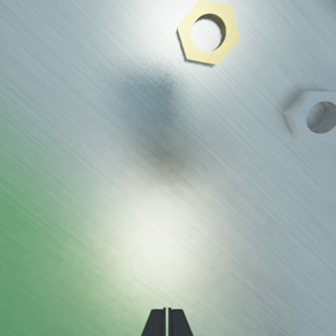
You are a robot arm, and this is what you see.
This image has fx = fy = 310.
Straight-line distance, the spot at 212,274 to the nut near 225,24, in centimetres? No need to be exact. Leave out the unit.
15

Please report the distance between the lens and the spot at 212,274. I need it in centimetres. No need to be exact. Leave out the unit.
20

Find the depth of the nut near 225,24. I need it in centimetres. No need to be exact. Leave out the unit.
14

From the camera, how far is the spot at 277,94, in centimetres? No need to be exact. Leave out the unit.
16

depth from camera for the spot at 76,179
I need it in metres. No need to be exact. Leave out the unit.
0.18

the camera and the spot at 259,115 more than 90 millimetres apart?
yes

